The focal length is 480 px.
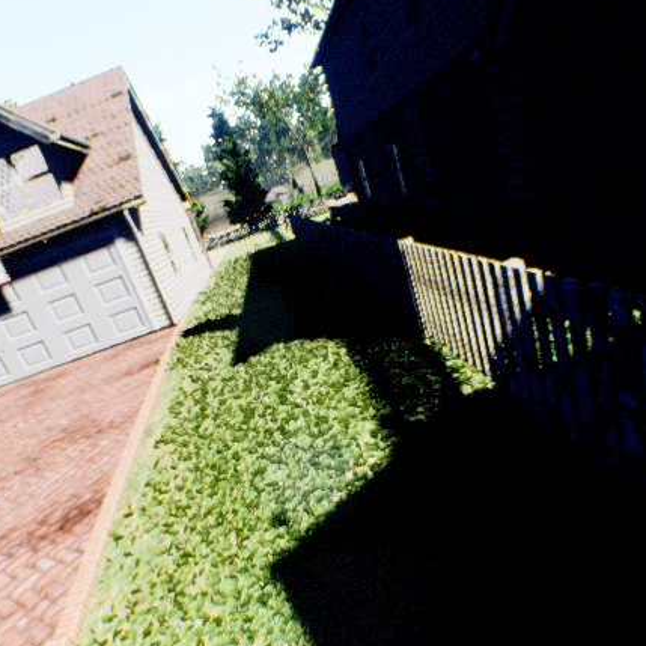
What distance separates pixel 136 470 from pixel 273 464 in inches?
85.6

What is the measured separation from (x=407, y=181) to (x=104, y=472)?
501 inches

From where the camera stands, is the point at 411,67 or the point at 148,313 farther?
the point at 148,313

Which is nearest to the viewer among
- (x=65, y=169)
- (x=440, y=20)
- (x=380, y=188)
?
(x=440, y=20)

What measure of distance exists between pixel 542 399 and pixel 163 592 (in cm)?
349

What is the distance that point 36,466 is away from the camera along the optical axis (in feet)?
22.6

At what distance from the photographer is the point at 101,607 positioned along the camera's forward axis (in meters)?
3.79

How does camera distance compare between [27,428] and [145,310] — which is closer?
[27,428]

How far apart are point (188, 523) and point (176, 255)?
546 inches

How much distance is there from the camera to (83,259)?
13.2m

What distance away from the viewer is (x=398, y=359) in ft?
20.8

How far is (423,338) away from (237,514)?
3533 mm

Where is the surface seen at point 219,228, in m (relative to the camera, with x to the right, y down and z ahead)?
(-15.23, -13.24, 70.50)

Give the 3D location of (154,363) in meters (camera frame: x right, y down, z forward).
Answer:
(-3.83, 0.94, 10.54)

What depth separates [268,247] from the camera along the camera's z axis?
94.0ft

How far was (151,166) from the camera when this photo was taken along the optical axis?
60.3 feet

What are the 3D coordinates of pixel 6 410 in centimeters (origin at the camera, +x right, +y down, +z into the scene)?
(-764, 210, 1082)

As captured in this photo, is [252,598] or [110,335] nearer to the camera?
[252,598]

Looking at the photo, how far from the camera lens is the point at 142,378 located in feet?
31.7

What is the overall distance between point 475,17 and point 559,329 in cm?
803

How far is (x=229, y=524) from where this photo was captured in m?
4.32

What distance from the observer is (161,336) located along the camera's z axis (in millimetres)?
13141

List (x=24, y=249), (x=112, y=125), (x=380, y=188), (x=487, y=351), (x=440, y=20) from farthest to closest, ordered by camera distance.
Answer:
(x=380, y=188)
(x=112, y=125)
(x=24, y=249)
(x=440, y=20)
(x=487, y=351)
